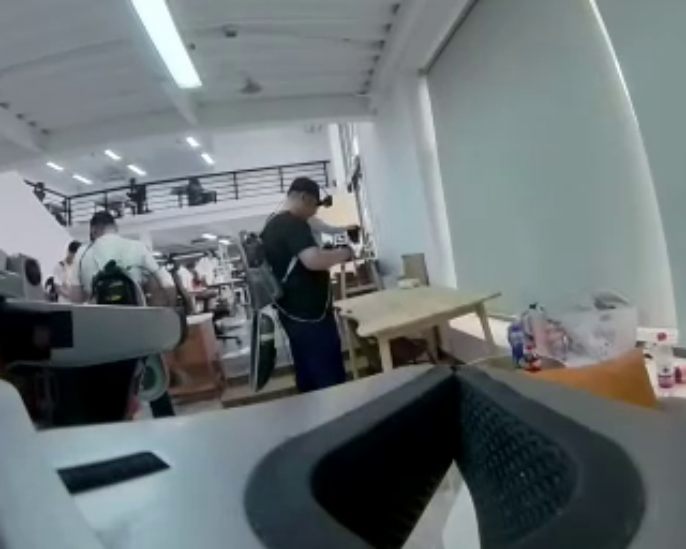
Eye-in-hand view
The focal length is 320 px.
The distance between the lens and point x=665, y=219 is 0.73 m.
The distance between the lens and point x=444, y=236 is 2.54 m.
The distance between the lens and point x=560, y=346 is 1.30 m.
The distance between the lens and point x=290, y=101 is 3.37 m.
The distance between the lens and point x=667, y=63 is 0.53 m.
The distance between the lens and point x=309, y=365 is 1.85 m.
Judging by eye, point x=504, y=361 is 1.48 m from the camera.
A straight line from point x=504, y=361 to point x=560, y=346 would be 0.29 m long.
